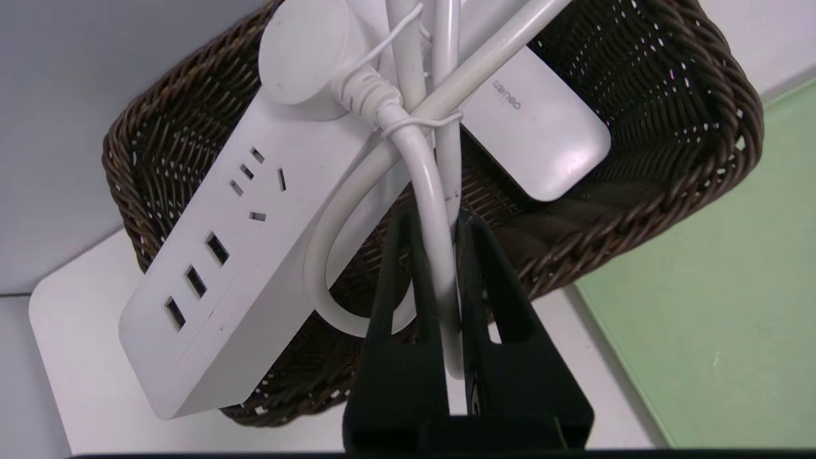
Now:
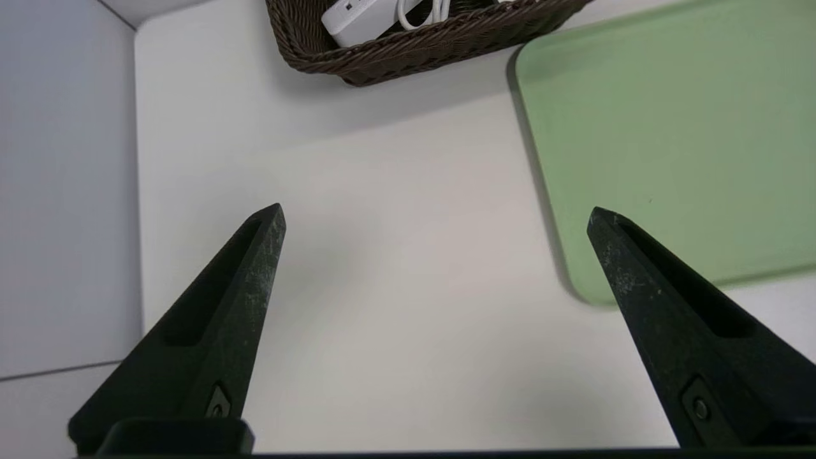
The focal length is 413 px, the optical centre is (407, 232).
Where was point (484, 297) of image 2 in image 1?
out of view
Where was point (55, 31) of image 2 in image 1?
out of view
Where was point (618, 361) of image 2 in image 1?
out of view
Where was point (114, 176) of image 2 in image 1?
out of view
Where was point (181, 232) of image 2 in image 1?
out of view
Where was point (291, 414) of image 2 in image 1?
out of view
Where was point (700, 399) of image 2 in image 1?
on the gripper
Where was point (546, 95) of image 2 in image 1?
[616, 278]
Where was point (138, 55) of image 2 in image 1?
[40, 325]
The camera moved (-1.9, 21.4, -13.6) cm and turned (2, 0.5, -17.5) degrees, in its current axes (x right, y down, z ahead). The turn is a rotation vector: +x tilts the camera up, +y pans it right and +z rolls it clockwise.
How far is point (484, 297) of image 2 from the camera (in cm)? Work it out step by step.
In image 1: out of view, so can't triangulate
Estimated depth ≈ 37.5 cm
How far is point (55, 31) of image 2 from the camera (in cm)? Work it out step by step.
In image 1: out of view, so can't triangulate
Estimated depth ≈ 40.7 cm
